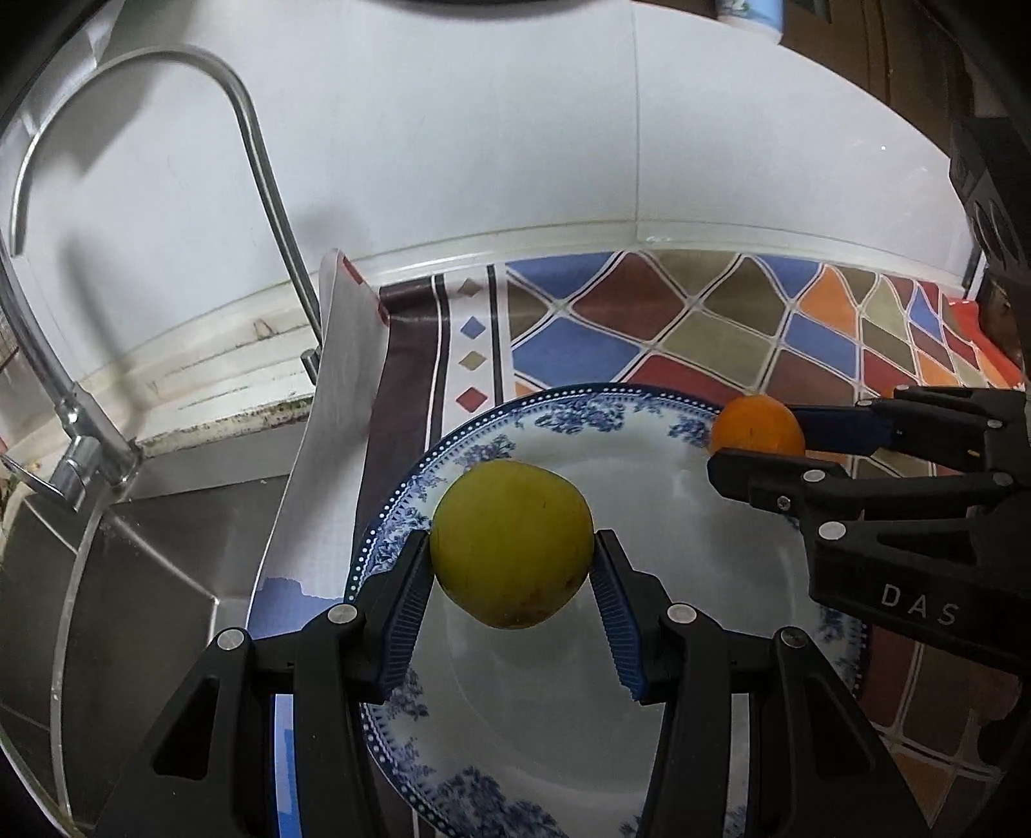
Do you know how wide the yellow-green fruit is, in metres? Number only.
0.045
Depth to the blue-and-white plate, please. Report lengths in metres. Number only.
0.107
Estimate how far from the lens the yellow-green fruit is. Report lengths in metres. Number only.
0.097
